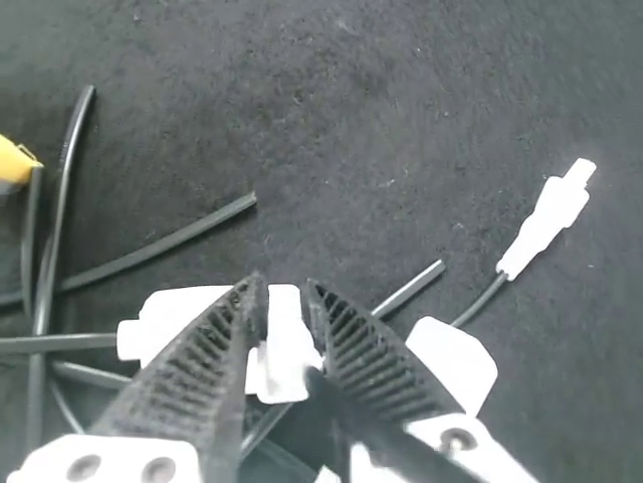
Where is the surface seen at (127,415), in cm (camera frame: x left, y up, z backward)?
(3.4, -3.2, -8.2)

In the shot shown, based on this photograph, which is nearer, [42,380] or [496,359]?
[42,380]

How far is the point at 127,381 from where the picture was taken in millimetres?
147

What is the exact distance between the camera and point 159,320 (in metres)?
0.131

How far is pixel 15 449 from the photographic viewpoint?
14.0 centimetres

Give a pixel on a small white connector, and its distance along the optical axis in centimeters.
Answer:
[547, 214], 18.0 centimeters

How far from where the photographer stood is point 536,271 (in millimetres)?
176

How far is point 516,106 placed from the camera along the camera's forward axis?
0.190 meters

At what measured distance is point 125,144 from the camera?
0.164 m

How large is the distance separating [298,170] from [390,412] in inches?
4.17

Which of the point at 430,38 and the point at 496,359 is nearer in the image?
the point at 496,359

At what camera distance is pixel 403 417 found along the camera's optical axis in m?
0.083

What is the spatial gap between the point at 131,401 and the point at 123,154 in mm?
104

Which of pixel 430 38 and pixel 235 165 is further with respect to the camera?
pixel 430 38

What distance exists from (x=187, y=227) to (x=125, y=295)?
30 mm

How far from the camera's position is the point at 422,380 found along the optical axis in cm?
8.9

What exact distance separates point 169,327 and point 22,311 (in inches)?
2.23

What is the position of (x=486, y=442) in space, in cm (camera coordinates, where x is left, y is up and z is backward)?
(-2.8, -3.4, -7.5)

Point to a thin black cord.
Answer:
(486, 298)
